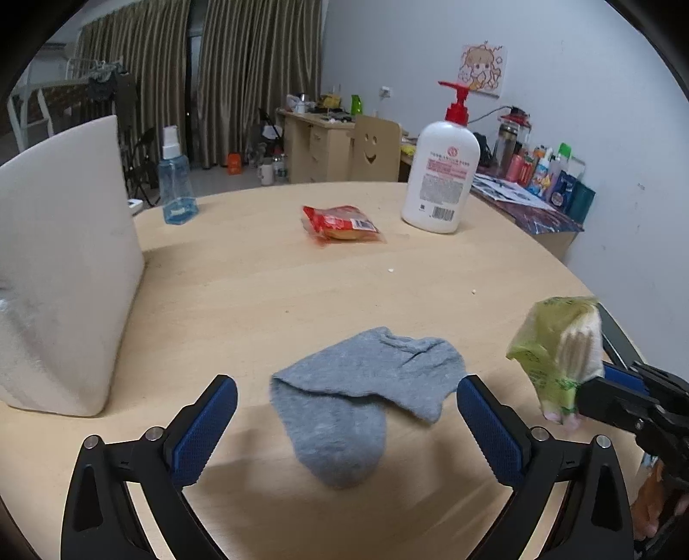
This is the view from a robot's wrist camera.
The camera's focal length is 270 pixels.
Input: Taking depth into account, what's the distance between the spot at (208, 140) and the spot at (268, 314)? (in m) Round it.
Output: ~3.41 m
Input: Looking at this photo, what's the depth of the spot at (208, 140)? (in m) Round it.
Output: ~2.48 m
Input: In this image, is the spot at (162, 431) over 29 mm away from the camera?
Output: Yes
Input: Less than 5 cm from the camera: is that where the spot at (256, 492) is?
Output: No
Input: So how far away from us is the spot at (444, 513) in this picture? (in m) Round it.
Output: ~0.10 m
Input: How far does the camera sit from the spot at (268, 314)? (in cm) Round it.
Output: ~19 cm
